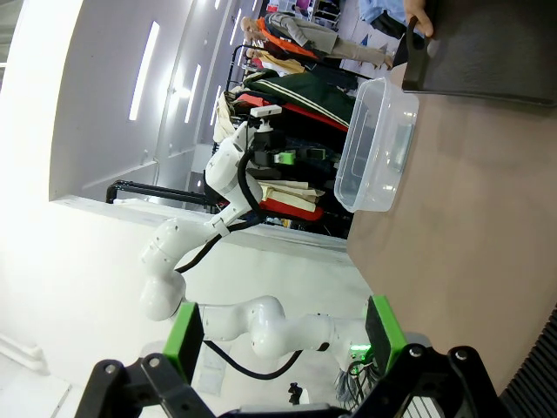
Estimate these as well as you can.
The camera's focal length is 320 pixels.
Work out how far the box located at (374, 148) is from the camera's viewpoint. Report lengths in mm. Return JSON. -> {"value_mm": 657}
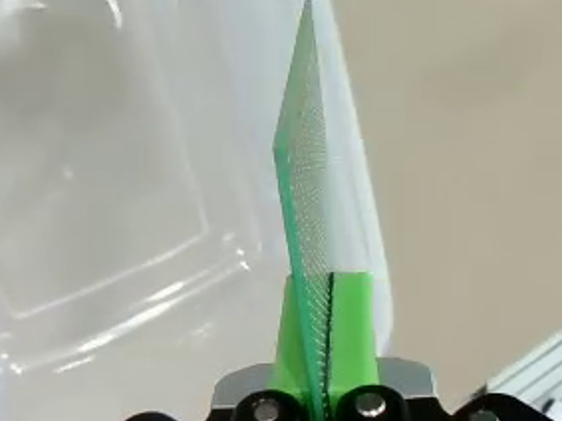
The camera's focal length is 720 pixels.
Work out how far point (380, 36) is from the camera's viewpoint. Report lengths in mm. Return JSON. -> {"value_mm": 385}
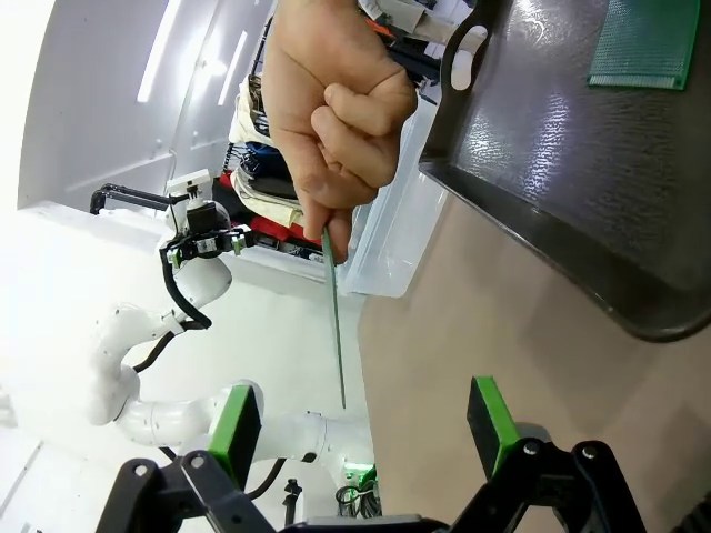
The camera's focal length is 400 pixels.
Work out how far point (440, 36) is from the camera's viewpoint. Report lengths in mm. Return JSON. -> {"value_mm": 2610}
